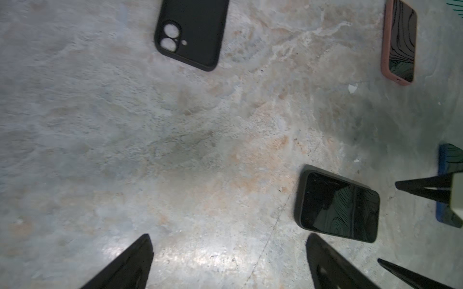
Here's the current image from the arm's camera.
**Question:** Is 0.6 m more than the distance from the fingertips to the black phone case at (198, 17)? Write 1 for yes and 0 for no.
**Answer:** 1

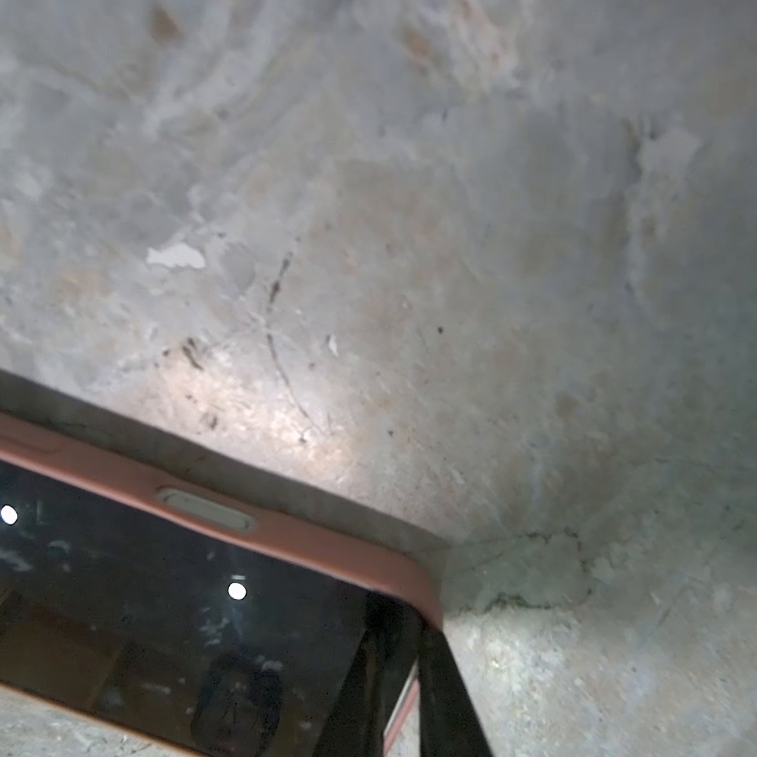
**Question:** Is 0.03 m more than the distance from the fingertips to the phone at (165, 607)? Write 1 for yes and 0 for no.
**Answer:** 0

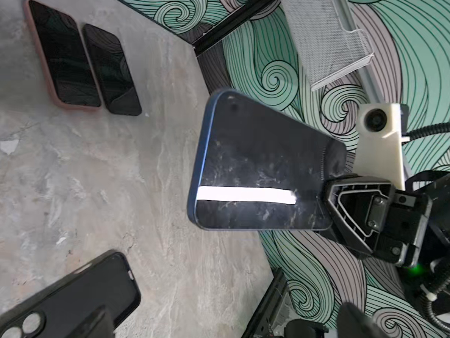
**Question:** Is 1 m more than the distance from the fingertips to the phone at (55, 31)? Write 1 for yes and 0 for no.
**Answer:** 1

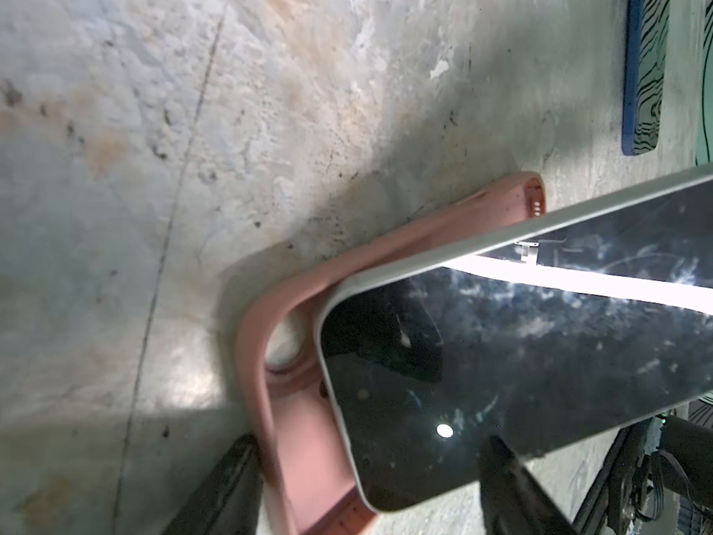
**Question:** Is 0.05 m more than the distance from the fingertips to the pink case at (318, 511)? Write 1 for yes and 0 for no.
**Answer:** 1

